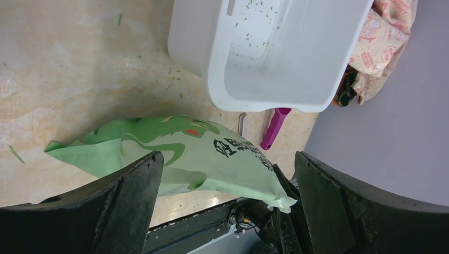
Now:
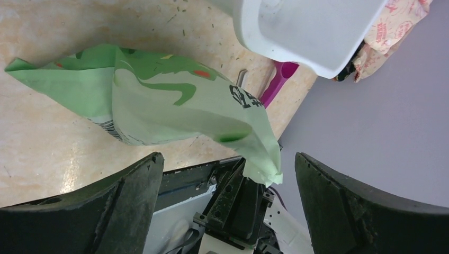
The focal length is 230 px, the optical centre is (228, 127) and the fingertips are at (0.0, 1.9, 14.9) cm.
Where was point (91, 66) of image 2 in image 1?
[105, 139]
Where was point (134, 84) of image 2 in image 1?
[136, 150]
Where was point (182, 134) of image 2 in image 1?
[178, 185]
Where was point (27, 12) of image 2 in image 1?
[59, 108]
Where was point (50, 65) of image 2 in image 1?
[75, 142]
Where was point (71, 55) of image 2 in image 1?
[90, 132]
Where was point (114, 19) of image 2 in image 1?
[122, 98]
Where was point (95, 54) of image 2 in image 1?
[107, 129]
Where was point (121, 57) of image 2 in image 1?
[125, 130]
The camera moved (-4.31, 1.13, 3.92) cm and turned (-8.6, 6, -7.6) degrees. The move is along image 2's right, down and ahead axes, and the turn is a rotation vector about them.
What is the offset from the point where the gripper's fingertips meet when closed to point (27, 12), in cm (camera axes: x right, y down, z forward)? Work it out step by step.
In image 1: (59, 108)
Lens distortion: small
With the camera's turn undone = (59, 108) rotated by (8.6, -6, 7.6) degrees = (19, 42)
Disparity in y = 42 - 12 = 30 px
Pixels from centre = 42 - 127 = -85 px
Depth = (focal length * move down - pixels from centre * move ahead) / disparity = (230 * 1.13 - (-85) * 3.92) / 30 = (259.9 - (-333.2)) / 30 = 593.1 / 30 = 19.8 cm
Right of the camera ≈ -17.6 cm
Down from the camera ≈ -10.0 cm
From the fingertips = (right, down, depth) - fingertips = (-17.6, -10.0, 19.8) - (0.0, 1.9, 14.9) = (-17.6, -11.9, 4.9) cm
Between the fingers? no
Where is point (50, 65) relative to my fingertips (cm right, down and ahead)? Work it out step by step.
In image 1: (75, 142)
Lens distortion: small, but the shift is too small to rely on once the turn is undone
Depth by eye ≈ 21.9 cm
Right of the camera ≈ -17.3 cm
Down from the camera ≈ -5.9 cm
From the fingertips = (right, down, depth) - fingertips = (-17.3, -5.9, 21.9) - (0.0, 1.9, 14.9) = (-17.3, -7.8, 7.0) cm
Between the fingers? no
